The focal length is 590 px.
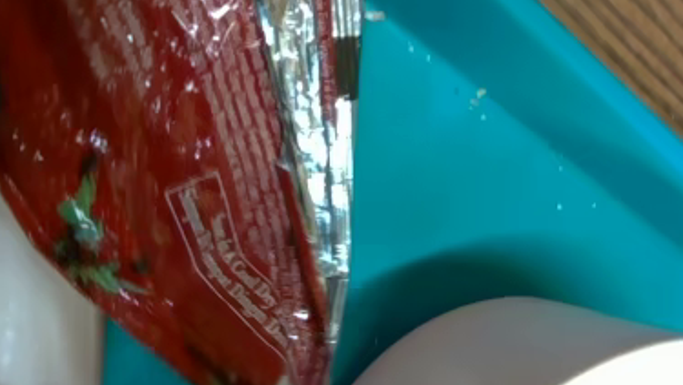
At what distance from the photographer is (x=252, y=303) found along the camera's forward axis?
0.076 meters

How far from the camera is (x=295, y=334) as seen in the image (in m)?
0.078

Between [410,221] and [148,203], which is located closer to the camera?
[148,203]

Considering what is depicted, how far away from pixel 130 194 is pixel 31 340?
0.145ft

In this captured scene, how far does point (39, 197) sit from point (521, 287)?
12.3 cm

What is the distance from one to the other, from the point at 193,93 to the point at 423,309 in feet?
0.309

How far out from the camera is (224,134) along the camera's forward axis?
0.232 ft

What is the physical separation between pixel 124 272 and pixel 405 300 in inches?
3.24

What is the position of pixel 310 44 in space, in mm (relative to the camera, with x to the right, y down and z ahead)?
(-4, -18, 72)

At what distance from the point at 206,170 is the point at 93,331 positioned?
4.5cm

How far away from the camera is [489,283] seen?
6.01 inches

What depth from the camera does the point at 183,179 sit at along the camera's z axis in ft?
0.235

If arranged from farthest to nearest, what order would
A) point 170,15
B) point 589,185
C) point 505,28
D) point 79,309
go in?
point 589,185 > point 505,28 > point 79,309 > point 170,15

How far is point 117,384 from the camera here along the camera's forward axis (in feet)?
0.382

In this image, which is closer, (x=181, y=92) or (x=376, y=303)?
(x=181, y=92)

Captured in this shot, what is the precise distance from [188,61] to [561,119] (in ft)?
0.321

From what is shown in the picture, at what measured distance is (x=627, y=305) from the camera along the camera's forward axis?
17.8 cm

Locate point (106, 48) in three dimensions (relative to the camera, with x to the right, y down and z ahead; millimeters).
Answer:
(-28, -17, 68)

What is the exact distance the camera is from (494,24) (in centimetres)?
12.1

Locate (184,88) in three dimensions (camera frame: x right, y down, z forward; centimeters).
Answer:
(-1.9, -1.2, 6.9)

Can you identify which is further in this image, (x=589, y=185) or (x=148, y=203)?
(x=589, y=185)

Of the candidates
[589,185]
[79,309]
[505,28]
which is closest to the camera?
[79,309]

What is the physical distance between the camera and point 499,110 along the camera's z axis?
0.139 meters
